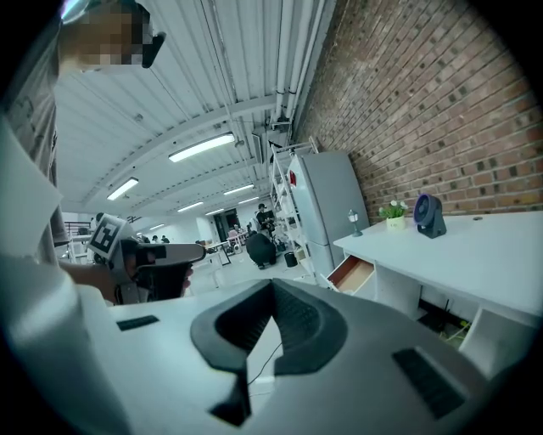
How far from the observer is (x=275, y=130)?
2048 mm

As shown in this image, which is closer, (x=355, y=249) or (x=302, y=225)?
(x=355, y=249)

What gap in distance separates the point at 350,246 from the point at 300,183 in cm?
71.2

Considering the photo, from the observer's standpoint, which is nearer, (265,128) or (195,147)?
(195,147)

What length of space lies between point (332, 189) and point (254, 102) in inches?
68.16

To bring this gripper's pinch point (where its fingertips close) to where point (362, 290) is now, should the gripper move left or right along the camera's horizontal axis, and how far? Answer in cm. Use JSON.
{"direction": "right", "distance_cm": 48.5}

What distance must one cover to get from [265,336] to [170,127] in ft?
9.311

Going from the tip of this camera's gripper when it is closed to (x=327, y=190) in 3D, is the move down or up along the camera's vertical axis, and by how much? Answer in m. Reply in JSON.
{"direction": "up", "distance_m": 0.276}

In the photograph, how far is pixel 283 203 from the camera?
2.235 meters

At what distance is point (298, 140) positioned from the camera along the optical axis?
7.290 ft

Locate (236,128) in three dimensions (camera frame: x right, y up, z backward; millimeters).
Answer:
(-651, 1644, -2109)

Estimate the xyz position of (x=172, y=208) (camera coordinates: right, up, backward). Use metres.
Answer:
(-3.429, 0.273, -3.866)

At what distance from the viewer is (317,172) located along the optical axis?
3.484 feet

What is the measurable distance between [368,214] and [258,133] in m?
2.190

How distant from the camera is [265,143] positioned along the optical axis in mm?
2472

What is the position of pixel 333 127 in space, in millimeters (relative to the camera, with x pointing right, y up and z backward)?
(691, 997, -1191)

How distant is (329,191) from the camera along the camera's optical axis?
3.474ft

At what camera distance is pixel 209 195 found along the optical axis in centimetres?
398.1

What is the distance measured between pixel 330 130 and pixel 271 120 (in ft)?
3.692

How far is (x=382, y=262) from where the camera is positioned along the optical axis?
411 mm

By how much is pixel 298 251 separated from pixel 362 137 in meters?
1.921

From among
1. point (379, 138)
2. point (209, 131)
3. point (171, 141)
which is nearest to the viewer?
point (379, 138)

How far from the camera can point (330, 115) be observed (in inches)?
45.02

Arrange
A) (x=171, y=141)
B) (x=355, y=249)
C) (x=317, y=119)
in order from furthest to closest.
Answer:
(x=171, y=141), (x=317, y=119), (x=355, y=249)

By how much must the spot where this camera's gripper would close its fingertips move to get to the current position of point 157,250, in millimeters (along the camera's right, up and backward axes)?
(-154, 5, -39)

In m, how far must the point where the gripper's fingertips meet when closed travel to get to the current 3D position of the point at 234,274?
3.128

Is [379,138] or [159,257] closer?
[159,257]
